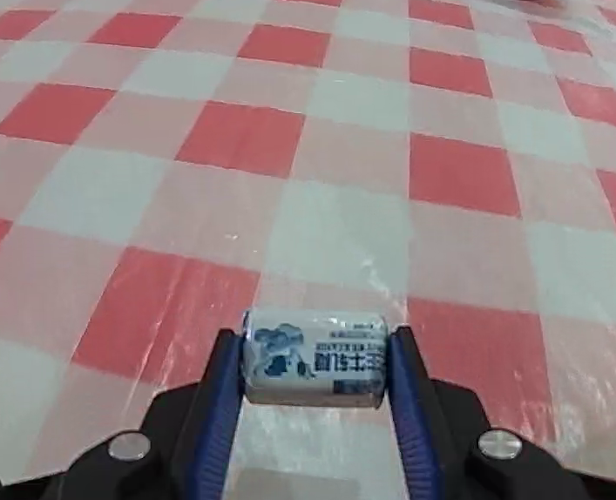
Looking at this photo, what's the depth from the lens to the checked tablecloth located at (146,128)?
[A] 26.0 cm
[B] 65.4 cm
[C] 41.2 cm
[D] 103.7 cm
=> A
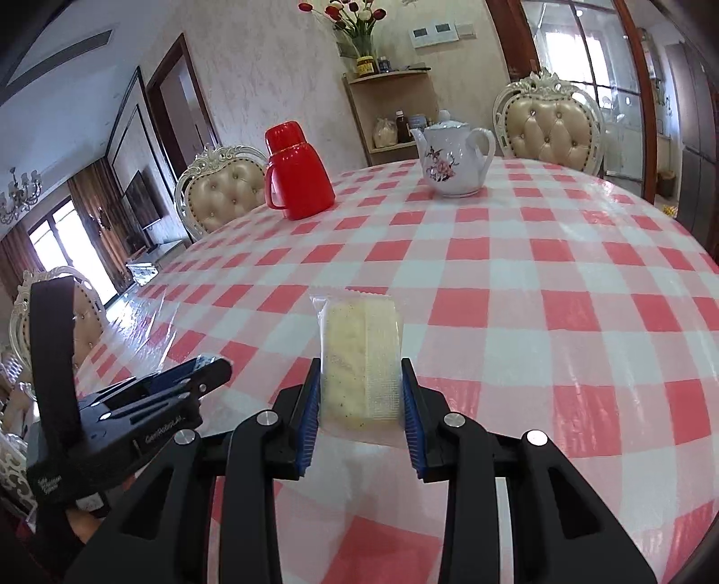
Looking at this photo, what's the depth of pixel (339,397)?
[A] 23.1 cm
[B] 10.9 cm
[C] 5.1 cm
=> B
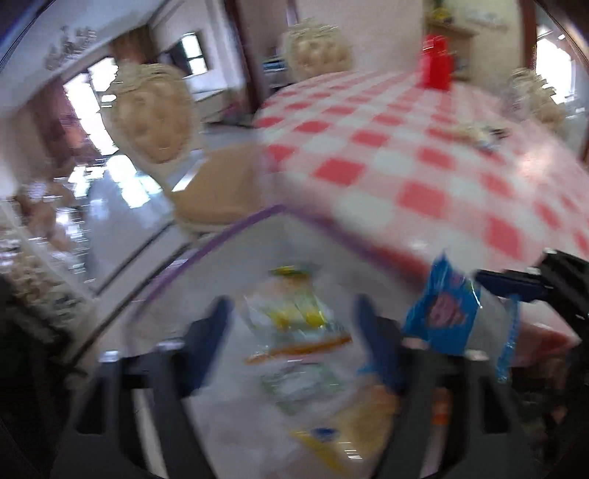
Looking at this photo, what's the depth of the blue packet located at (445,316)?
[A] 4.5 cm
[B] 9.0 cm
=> B
